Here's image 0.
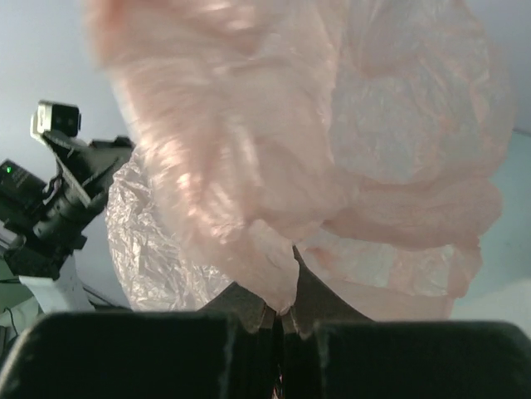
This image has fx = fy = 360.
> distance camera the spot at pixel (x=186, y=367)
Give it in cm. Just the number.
3.0
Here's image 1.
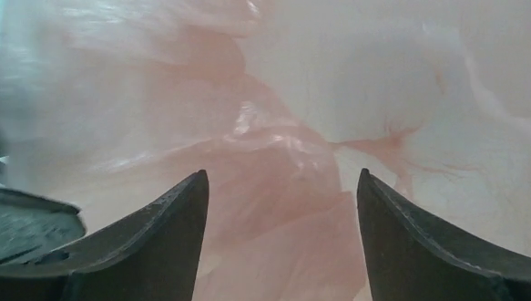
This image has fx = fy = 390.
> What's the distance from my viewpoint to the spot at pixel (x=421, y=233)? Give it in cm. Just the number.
8.8
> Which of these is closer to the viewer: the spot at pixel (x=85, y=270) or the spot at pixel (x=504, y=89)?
spot at pixel (x=85, y=270)
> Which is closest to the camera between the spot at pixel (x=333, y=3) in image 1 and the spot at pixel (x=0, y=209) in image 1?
spot at pixel (x=0, y=209) in image 1
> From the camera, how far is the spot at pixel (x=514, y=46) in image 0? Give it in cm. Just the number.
66.1
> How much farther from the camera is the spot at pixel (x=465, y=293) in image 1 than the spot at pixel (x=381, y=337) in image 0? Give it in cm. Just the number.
3.0
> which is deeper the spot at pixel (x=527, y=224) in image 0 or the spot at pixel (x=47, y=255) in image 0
spot at pixel (x=527, y=224) in image 0
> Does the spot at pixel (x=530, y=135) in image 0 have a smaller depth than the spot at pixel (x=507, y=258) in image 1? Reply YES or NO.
NO.
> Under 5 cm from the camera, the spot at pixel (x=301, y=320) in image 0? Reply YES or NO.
NO.
